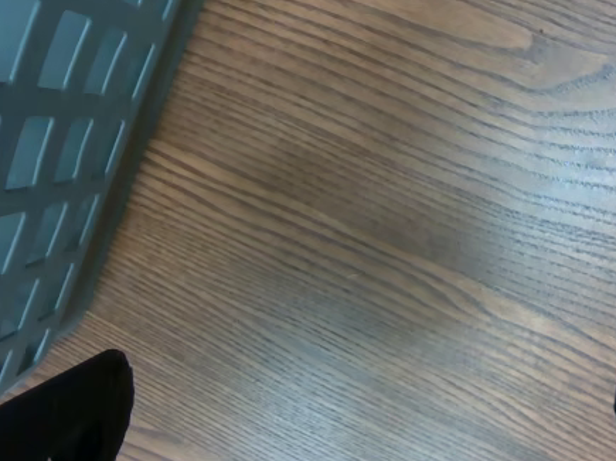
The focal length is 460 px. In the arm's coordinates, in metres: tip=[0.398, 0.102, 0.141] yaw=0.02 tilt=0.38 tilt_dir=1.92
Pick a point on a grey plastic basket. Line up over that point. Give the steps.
Grey plastic basket: pixel (51, 34)
Going straight down, the gripper lands at: (402, 250)
Gap right in the image ≈ -0.106 m
Gap up in the image ≈ 0.084 m
Image right, in the arm's axes = (cos(yaw), sin(yaw)) = (cos(0.02), sin(0.02)) = (1.000, 0.020)
Image up, in the arm's axes = (-sin(yaw), cos(yaw)) = (-0.020, 1.000)
Move = gap right × image right + gap up × image up = -0.106 × (1.000, 0.020) + 0.084 × (-0.020, 1.000) = (-0.108, 0.082) m
Goal = tip + move = (0.398, 0.102) + (-0.108, 0.082) = (0.290, 0.184) m
Length of the move = √((-0.108)² + 0.082²) = 0.136 m
Already lined up (within 0.02 m)? 0.136 ≥ 0.02, so no
